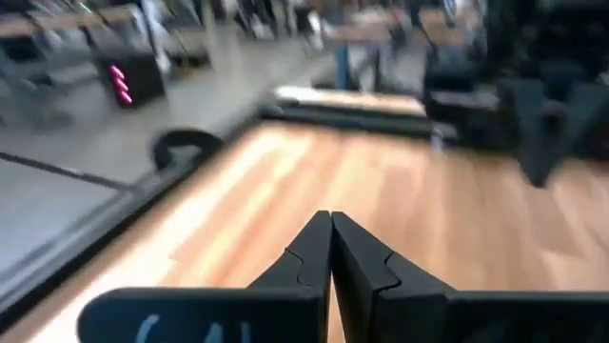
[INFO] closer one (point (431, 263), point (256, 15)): Point (431, 263)
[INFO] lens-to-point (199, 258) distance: 0.3 m
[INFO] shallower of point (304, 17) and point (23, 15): Point (23, 15)
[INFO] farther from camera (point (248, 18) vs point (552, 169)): Point (248, 18)
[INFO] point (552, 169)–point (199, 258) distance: 0.3 m
